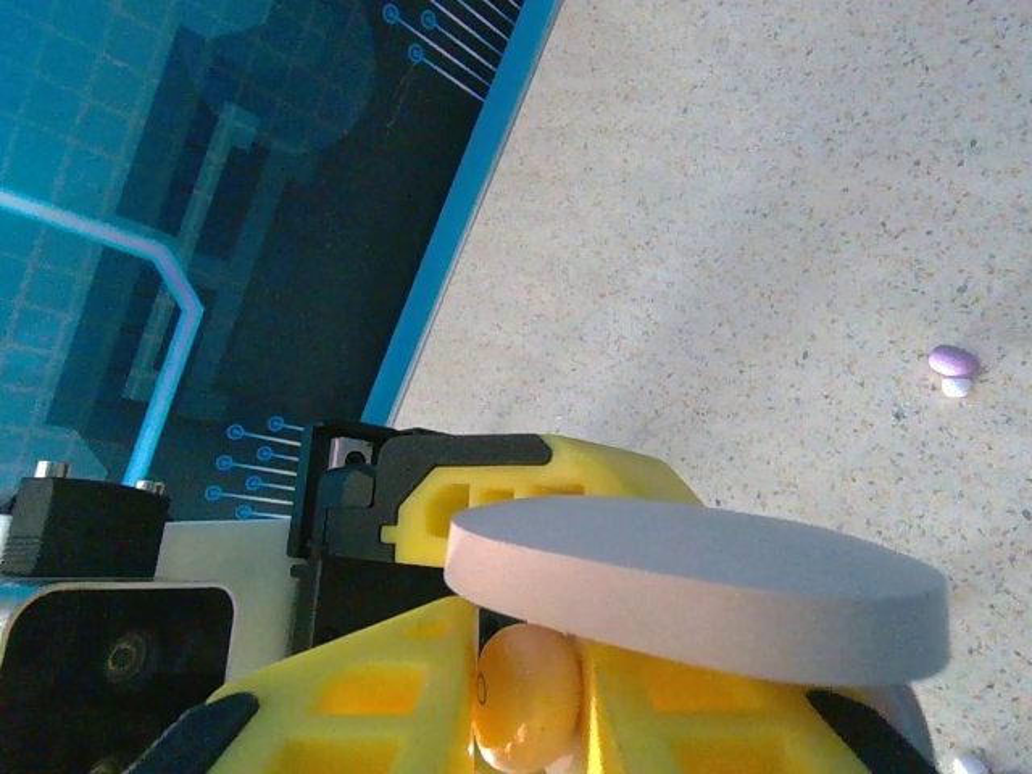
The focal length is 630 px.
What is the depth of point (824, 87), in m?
0.414
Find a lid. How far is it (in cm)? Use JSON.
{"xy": [750, 595], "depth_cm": 5.6}
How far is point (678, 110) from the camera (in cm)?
50.3
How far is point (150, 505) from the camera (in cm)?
11.5
